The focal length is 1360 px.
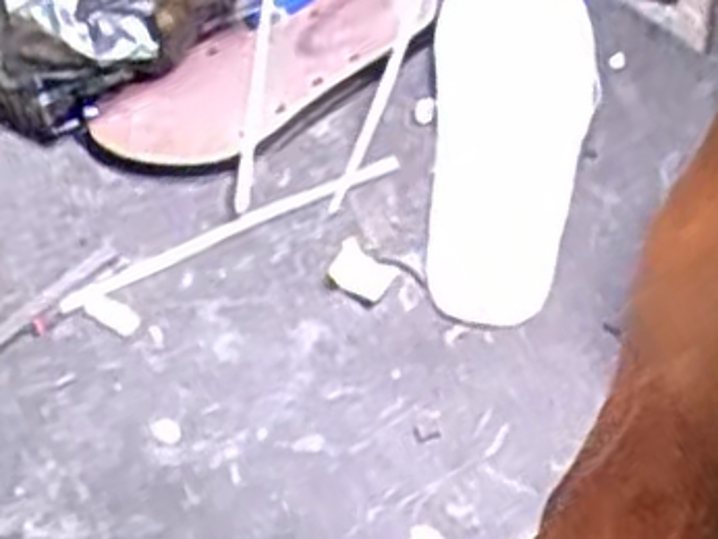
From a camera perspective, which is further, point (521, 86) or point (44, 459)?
point (521, 86)

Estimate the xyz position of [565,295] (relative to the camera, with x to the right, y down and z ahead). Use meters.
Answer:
(0.125, 0.016, 0.817)

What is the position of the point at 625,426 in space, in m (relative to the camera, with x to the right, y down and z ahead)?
(0.067, 0.040, 0.338)

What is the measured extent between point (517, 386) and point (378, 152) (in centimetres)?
18.7

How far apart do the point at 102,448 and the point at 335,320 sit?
0.154 metres

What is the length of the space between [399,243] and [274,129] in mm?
114

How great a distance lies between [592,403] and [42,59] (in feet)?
1.355

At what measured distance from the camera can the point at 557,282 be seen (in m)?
0.820

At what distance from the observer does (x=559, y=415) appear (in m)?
0.783

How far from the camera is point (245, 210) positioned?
0.871m

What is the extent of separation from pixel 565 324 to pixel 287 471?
186 millimetres

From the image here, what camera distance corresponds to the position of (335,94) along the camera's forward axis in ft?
2.954

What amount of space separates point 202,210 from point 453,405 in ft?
0.680

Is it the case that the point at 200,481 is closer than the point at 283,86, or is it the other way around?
the point at 200,481

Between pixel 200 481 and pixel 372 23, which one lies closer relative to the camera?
pixel 200 481

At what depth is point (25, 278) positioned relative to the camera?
859 millimetres

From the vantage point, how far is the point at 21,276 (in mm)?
859

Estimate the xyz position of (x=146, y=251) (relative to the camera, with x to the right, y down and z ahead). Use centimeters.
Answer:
(-13.1, -1.1, 86.4)

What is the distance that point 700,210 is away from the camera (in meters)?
0.404

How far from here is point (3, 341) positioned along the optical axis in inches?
32.89

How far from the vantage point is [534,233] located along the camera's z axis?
0.833m
